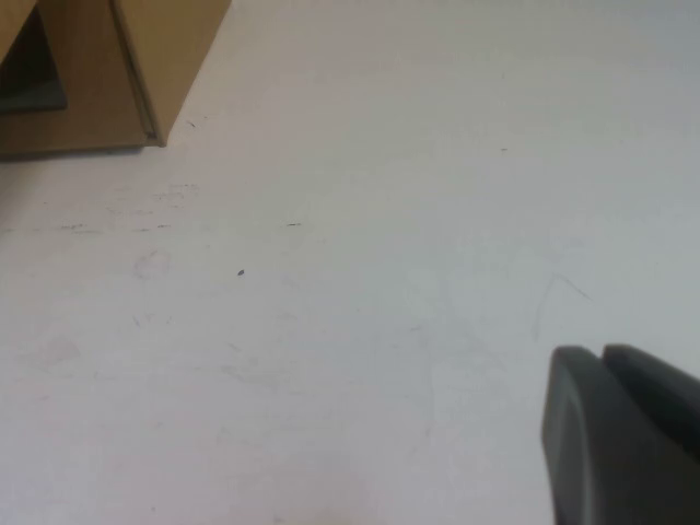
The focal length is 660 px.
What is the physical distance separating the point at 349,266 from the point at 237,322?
6.5 centimetres

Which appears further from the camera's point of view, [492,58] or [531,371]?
[492,58]

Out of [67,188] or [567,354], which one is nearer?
[567,354]

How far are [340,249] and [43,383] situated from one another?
159mm

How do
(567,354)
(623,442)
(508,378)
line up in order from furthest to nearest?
(508,378) > (567,354) > (623,442)

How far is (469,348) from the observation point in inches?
11.60

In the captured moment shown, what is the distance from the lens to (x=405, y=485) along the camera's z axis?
24.7 centimetres

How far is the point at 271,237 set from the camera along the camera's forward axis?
37.3 cm

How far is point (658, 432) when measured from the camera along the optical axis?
0.255ft

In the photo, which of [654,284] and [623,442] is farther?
[654,284]

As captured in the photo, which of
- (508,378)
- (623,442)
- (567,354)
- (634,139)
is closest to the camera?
(623,442)

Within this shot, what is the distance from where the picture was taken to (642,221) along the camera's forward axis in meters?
0.349

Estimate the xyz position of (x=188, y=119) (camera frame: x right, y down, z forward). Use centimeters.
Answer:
(-11.4, -11.2, 49.5)

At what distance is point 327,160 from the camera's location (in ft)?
1.410

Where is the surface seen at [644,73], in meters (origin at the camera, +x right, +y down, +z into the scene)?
(0.215, -0.139, 0.471)

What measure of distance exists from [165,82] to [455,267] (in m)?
0.270

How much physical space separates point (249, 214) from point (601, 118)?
23.5 centimetres

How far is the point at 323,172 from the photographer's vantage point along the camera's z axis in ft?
1.377

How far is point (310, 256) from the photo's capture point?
14.02 inches

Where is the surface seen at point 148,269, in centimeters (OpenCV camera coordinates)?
(-10.6, 0.0, 36.3)

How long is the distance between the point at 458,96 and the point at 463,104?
1.2 cm

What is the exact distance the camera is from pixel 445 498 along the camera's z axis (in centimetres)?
24.1

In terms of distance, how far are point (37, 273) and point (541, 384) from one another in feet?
0.896
